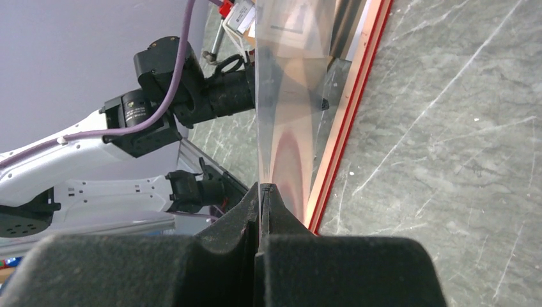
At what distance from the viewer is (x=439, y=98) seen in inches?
12.90

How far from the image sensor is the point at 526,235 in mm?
268

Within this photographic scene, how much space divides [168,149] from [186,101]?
1.934 ft

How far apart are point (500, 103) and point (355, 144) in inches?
6.96

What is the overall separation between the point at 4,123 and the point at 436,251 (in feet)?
2.857

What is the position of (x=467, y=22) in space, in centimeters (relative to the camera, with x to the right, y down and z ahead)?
(21.4, -14.5, 30.6)

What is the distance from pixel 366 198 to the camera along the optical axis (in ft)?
1.309

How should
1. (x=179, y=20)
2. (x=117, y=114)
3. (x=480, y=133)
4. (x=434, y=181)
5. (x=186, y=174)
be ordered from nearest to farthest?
(x=480, y=133)
(x=434, y=181)
(x=117, y=114)
(x=186, y=174)
(x=179, y=20)

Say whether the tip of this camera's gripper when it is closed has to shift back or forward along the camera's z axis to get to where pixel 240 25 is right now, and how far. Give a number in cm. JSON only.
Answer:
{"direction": "forward", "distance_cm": 19.5}

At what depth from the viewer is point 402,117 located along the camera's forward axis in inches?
14.21

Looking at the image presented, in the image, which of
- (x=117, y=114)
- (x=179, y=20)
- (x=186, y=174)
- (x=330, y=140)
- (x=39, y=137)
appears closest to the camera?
(x=117, y=114)

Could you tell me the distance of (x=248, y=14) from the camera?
0.344 m

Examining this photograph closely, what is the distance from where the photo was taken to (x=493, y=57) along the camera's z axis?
289 mm

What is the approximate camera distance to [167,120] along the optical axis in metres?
0.356

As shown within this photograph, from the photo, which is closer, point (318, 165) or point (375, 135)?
point (375, 135)

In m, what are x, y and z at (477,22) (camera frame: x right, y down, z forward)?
(0.220, -0.142, 0.299)

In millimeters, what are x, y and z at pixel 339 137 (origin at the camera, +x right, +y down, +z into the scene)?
(97, -23, 427)

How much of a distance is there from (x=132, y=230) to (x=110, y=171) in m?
0.200

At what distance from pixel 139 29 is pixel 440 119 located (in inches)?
28.82

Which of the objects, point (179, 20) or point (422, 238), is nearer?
point (422, 238)

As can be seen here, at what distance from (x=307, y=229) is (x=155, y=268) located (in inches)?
2.28

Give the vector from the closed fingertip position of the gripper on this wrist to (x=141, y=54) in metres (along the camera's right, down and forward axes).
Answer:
(-0.143, -0.128, 0.156)

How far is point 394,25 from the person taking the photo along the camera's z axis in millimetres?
368

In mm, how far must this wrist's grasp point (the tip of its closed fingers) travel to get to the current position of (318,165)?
327

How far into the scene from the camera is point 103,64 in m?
0.694

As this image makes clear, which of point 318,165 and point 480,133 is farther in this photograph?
point 318,165

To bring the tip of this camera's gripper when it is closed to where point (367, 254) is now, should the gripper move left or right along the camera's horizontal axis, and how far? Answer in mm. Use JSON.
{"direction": "right", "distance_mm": 16}
